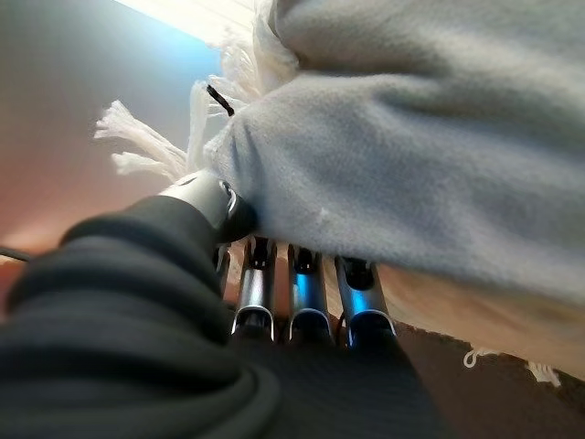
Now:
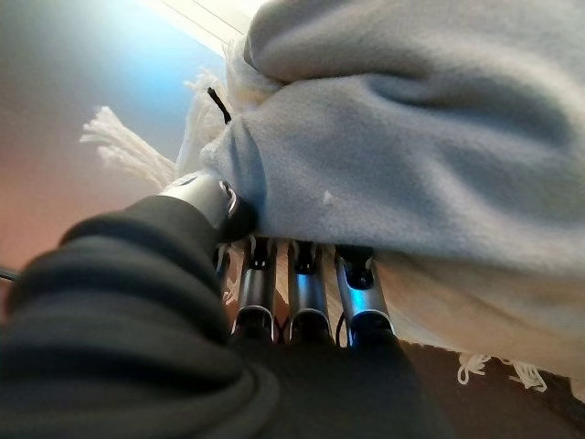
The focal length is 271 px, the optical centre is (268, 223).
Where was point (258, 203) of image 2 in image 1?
moved
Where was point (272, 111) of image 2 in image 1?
moved
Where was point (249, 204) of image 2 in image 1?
moved
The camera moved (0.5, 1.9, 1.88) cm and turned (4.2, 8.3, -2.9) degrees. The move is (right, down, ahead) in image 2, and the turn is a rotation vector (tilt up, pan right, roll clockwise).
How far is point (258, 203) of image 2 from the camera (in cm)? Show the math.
Match in image 1: it moved, so can't triangulate
Depth by eye ≈ 10.0 cm
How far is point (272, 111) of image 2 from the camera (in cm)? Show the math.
Match in image 1: it moved, so can't triangulate
Depth by eye ≈ 9.5 cm
